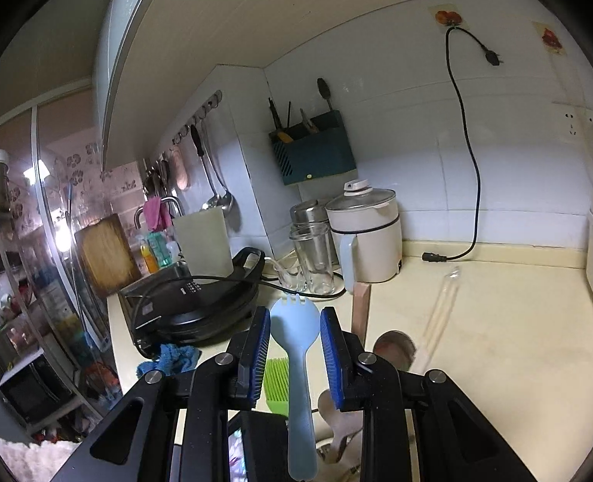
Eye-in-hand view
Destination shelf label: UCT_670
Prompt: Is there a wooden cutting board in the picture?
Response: Yes, there is.

Prompt: How far is the green brush at pixel column 277, row 381 from me, looking through this camera? No need to be exact.
Response: 14 cm

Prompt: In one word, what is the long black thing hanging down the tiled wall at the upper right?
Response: Cord

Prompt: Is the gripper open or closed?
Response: The gripper is open.

Prompt: What's the distance from my viewpoint to the light blue spork at pixel column 300, row 377? No need to be exact.
Response: 10 cm

Prompt: I want to know how far the blue cloth at pixel column 169, row 357 is from the camera. No need to be exact.
Response: 35 cm

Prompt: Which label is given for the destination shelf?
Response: UCT_670

